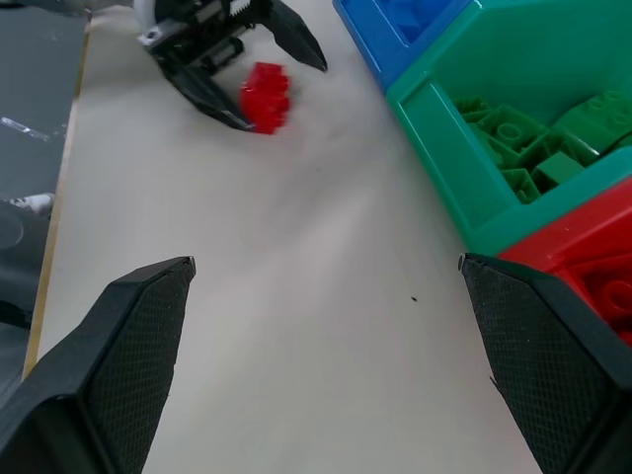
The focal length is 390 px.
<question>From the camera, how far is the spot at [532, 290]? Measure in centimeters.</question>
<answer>7.2</answer>
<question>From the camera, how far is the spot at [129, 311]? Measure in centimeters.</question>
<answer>6.6</answer>
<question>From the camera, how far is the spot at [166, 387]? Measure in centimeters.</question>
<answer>8.0</answer>
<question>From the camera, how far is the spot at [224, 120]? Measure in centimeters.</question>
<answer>25.3</answer>
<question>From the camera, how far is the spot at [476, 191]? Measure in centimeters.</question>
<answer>18.5</answer>
